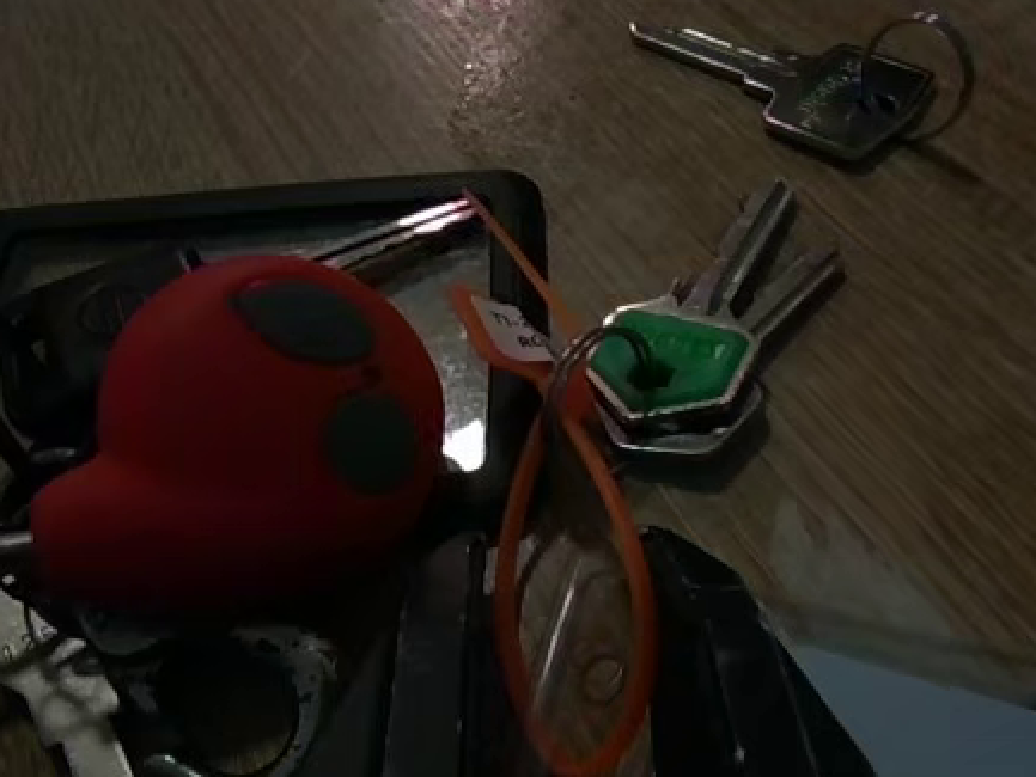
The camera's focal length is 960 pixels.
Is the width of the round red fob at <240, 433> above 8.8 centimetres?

No

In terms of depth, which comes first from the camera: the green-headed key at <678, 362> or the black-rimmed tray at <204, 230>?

It's the green-headed key.

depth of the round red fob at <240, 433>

The round red fob at <240, 433> sits about 10.4 centimetres away.

